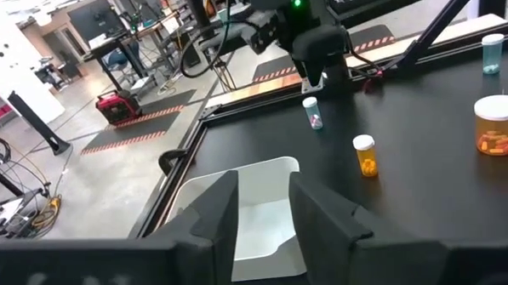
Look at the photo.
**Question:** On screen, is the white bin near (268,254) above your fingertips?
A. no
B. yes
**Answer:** A.

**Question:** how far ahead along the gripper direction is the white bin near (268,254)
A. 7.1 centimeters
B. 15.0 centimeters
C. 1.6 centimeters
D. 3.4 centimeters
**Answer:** B.

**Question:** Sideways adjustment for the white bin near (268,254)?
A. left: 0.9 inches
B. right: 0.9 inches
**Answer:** B.

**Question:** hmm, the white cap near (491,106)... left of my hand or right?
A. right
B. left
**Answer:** A.

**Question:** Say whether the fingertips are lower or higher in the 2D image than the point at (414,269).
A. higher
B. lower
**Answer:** A.

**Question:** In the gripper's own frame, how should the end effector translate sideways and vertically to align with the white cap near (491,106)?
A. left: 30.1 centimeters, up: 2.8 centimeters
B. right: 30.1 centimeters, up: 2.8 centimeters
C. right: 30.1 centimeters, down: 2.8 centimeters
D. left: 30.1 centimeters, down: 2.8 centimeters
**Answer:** C.

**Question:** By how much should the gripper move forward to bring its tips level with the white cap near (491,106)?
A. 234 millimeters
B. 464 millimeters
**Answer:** A.

